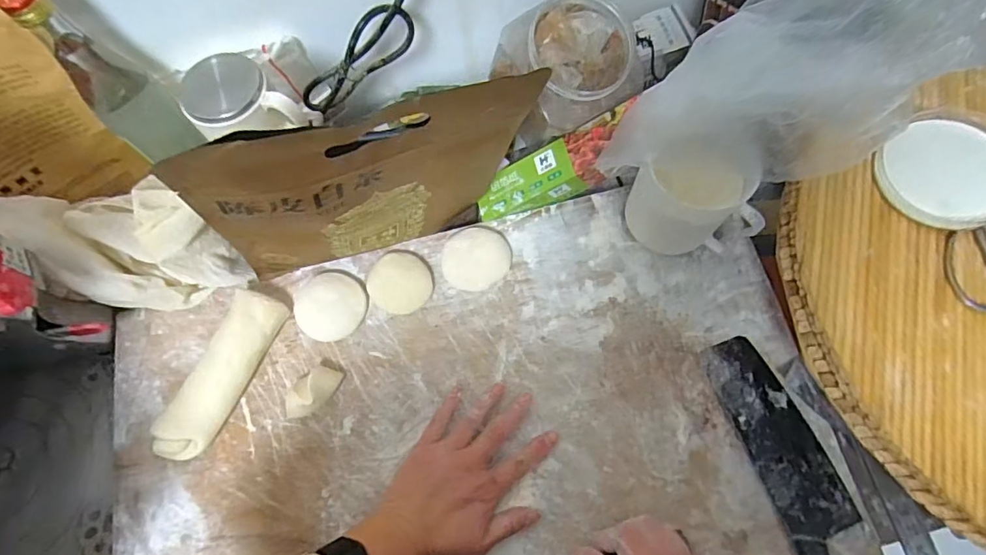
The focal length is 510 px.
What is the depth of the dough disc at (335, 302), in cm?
50.9
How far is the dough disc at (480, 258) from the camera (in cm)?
51.6
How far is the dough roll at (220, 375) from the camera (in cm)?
47.9
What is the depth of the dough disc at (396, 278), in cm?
52.1
